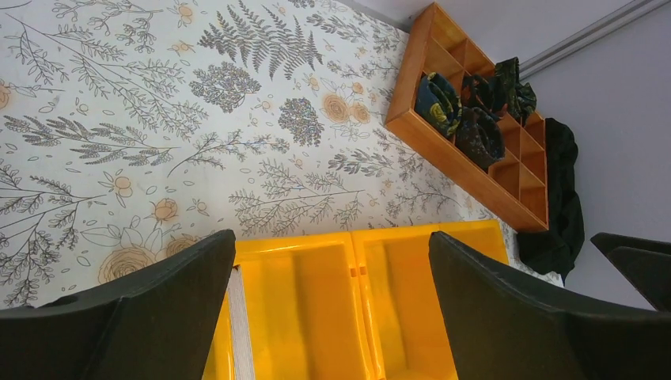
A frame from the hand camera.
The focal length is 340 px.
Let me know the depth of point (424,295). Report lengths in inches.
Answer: about 15.0 inches
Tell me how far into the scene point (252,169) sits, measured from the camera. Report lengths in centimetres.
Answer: about 34.4 centimetres
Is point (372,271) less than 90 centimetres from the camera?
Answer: yes
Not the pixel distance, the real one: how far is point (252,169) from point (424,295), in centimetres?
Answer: about 23.3 centimetres
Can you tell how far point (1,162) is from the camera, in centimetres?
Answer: about 23.5 centimetres
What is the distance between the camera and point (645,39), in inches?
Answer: about 24.6 inches
